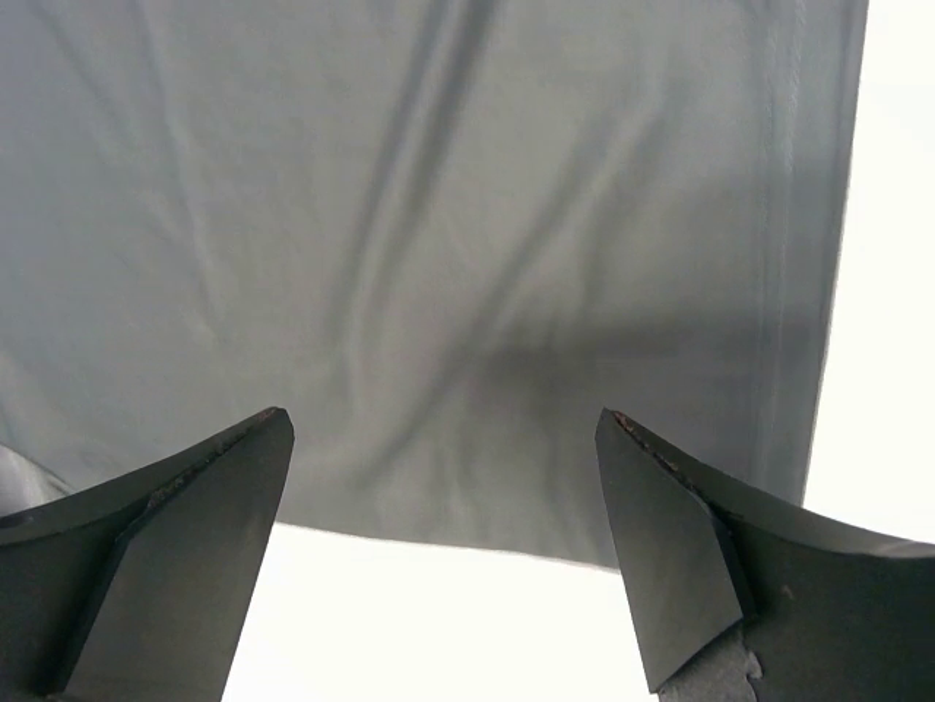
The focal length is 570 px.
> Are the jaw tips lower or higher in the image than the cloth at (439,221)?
Lower.
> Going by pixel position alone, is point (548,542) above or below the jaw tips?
Below.
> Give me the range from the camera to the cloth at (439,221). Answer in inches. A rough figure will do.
9 inches.
